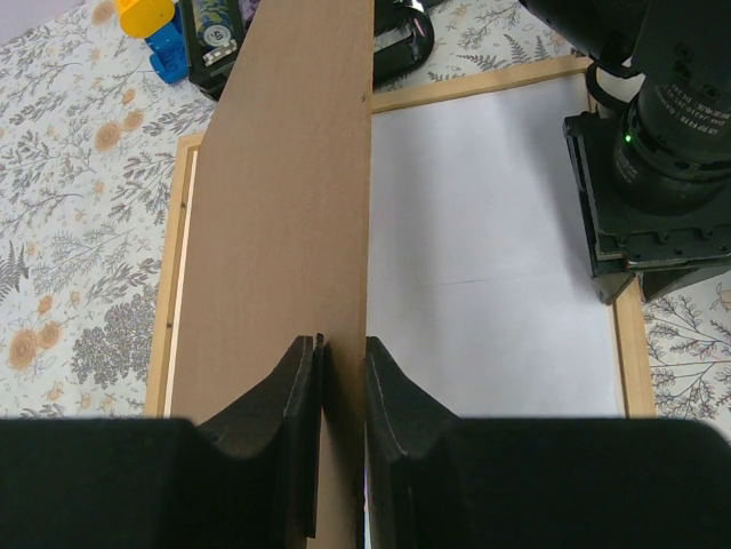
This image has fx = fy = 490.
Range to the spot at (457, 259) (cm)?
~40 cm
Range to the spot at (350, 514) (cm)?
~12 cm
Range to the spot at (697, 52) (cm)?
~15 cm
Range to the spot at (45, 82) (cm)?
~65 cm
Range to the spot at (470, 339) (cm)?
~38 cm
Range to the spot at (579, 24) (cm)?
~21 cm
